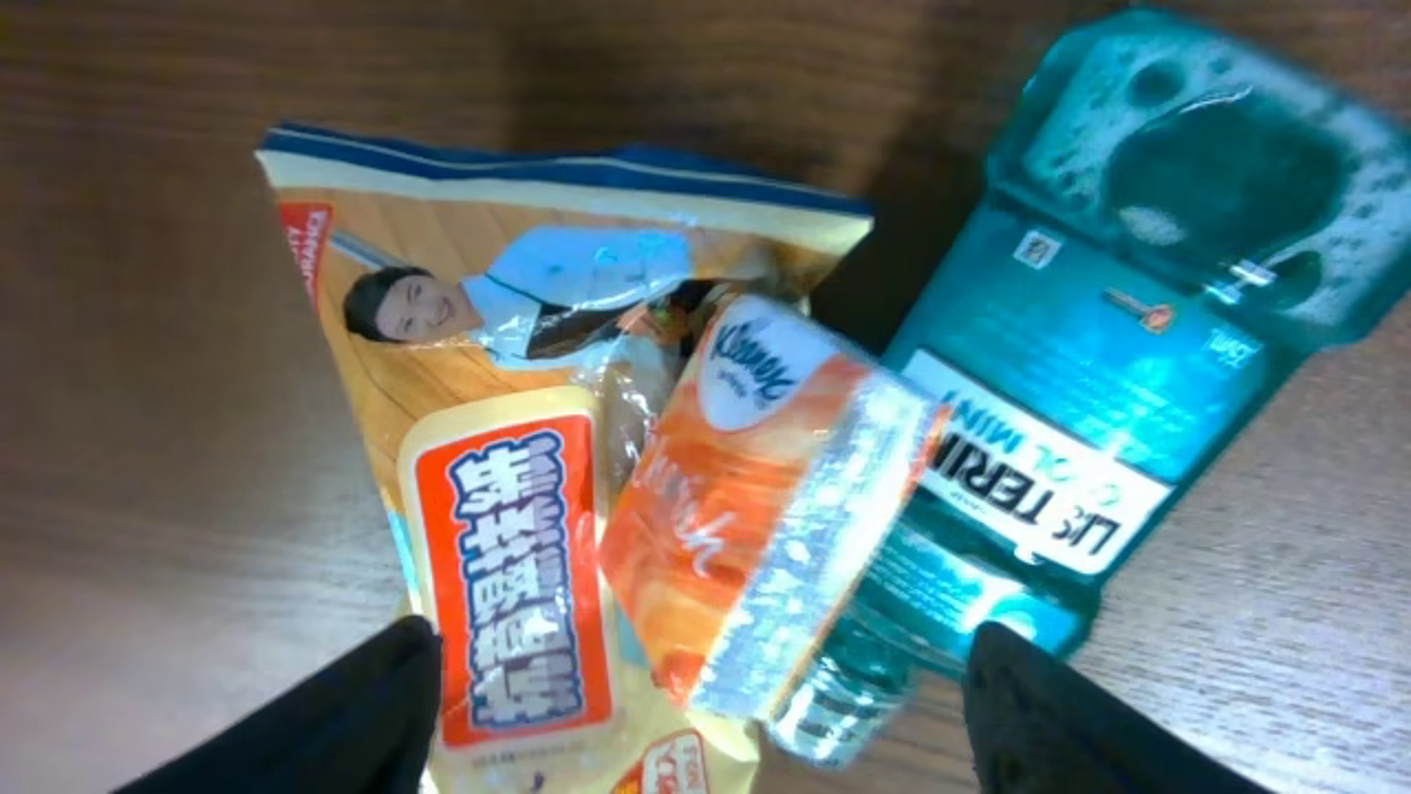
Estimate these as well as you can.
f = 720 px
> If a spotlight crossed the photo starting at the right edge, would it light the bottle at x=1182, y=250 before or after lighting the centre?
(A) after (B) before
B
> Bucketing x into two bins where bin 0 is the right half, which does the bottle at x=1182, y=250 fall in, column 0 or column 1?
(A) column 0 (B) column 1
A
